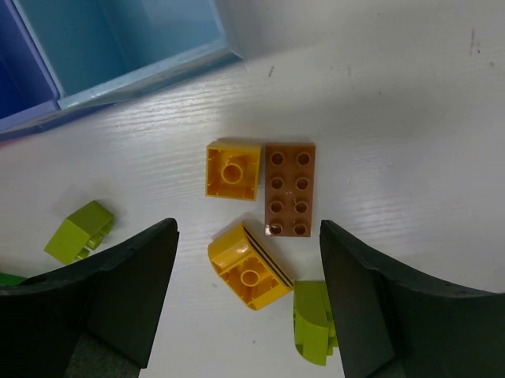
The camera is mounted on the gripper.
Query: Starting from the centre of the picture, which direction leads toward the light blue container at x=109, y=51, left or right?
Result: left
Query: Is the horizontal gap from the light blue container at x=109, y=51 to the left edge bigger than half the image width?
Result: no
